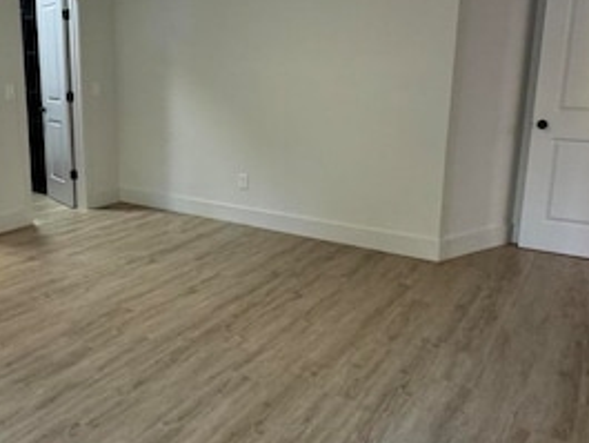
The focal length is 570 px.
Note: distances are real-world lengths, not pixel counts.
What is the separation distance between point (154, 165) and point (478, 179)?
9.06ft

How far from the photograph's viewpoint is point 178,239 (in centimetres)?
447

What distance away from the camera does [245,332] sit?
2997mm

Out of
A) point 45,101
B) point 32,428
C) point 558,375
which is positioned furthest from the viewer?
point 45,101

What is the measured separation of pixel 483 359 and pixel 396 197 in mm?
1573

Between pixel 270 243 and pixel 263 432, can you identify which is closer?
pixel 263 432

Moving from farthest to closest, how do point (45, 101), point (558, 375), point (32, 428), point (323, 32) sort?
point (45, 101) → point (323, 32) → point (558, 375) → point (32, 428)

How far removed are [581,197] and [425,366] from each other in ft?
7.31

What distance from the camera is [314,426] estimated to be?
2306 mm

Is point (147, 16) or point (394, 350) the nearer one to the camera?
point (394, 350)

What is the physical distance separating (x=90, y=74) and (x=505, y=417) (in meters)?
4.18

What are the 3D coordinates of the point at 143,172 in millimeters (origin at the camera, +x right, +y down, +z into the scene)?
(-1511, -486, 5371)

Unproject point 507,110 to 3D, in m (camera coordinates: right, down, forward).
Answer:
(1.44, -0.82, 4.46)

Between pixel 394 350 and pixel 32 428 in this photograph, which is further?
pixel 394 350

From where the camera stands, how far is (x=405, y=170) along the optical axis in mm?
4213

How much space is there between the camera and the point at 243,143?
188 inches

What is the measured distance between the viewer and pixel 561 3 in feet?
13.7

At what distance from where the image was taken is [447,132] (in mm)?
4025

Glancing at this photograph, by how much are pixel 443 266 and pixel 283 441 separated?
2.25 m

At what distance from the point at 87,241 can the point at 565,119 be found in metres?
3.53

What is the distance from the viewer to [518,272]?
4110 millimetres

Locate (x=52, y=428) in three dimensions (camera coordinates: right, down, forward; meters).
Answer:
(-0.94, 0.78, 2.09)

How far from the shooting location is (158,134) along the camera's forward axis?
17.0 feet
